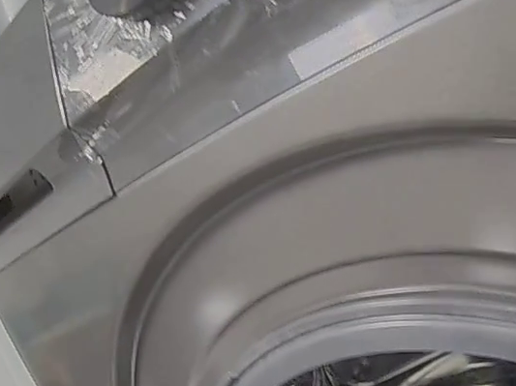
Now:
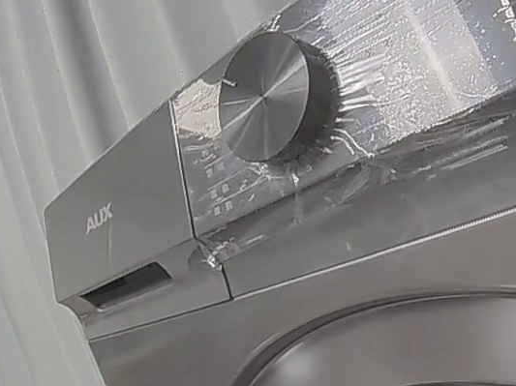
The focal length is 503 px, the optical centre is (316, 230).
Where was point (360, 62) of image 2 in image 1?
out of view
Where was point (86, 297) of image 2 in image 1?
out of view
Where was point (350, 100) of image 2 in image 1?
out of view
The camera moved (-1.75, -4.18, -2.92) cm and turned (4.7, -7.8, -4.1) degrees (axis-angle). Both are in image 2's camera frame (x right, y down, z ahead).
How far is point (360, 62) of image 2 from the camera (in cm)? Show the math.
Same point in image 1: out of view, so can't triangulate
Estimated depth ≈ 20.2 cm
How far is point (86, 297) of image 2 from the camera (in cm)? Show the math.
Same point in image 1: out of view, so can't triangulate
Estimated depth ≈ 37.7 cm
